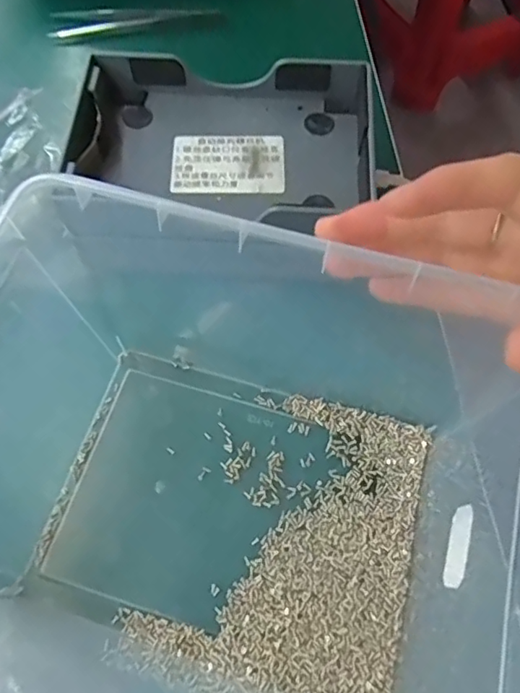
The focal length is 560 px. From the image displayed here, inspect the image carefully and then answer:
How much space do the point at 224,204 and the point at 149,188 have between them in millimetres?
41

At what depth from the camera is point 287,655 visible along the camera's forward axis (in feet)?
0.736

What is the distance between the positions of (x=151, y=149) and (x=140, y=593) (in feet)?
0.740

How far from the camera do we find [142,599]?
0.795 ft

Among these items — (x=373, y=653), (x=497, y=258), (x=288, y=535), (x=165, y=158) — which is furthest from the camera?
(x=165, y=158)

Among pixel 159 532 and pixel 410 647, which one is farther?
pixel 159 532

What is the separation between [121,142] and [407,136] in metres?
1.432

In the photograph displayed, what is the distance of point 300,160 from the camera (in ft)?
0.992

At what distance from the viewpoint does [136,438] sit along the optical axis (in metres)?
0.274

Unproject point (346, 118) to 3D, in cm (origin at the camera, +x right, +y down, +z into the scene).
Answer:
(4.9, -12.9, 31.6)

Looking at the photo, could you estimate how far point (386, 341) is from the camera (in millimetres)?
282

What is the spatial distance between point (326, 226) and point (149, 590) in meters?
0.173

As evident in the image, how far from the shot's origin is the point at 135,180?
0.966 feet

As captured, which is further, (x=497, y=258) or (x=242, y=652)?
(x=242, y=652)

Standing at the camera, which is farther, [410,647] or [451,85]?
[451,85]

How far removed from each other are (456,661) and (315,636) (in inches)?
2.16

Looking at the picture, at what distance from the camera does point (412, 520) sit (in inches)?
9.86

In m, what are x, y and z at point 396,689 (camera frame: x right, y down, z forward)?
(0.053, 0.132, 0.214)

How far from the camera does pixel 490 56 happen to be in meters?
1.482

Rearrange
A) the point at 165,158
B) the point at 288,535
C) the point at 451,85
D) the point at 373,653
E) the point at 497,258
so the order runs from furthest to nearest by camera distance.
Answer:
the point at 451,85
the point at 165,158
the point at 288,535
the point at 373,653
the point at 497,258

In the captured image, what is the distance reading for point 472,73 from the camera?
4.931 feet

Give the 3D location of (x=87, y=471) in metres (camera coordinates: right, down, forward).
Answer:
(-0.083, 0.060, 0.268)

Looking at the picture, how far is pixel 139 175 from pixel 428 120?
147.1 cm
